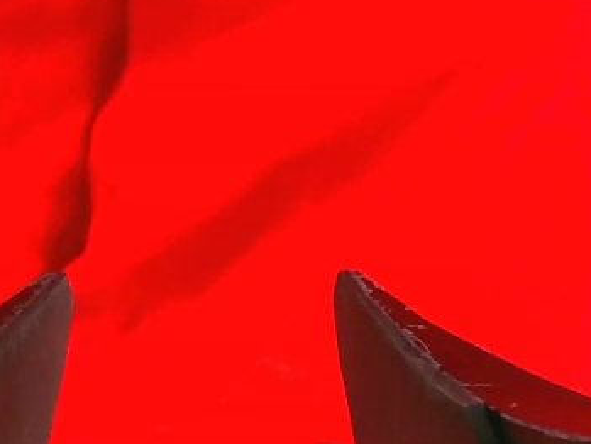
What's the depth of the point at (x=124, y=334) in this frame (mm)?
215
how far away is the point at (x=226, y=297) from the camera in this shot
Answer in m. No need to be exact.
0.23
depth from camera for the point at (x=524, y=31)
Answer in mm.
249
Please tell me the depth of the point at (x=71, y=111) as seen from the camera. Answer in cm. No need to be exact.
17
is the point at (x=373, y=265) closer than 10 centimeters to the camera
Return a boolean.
false
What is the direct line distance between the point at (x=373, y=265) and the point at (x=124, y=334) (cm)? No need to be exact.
10
